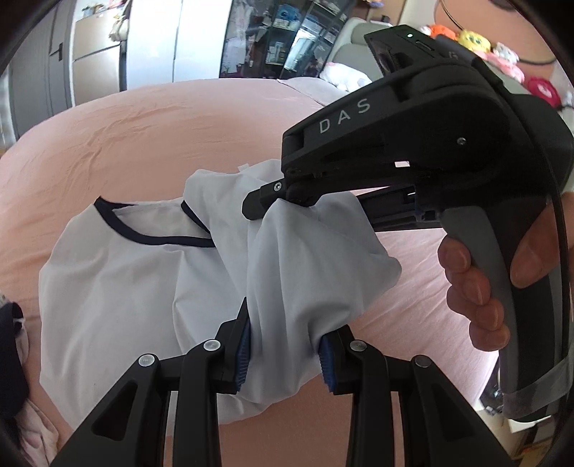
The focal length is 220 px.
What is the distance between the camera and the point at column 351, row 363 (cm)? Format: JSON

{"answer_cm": 7.3}

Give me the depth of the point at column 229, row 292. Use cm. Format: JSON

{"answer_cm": 17.7}

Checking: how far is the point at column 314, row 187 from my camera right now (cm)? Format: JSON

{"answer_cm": 9.6}

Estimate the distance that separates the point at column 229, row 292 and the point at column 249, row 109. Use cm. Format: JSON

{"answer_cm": 65.6}

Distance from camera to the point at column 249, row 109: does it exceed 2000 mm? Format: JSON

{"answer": false}

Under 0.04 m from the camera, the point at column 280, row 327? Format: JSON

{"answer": false}

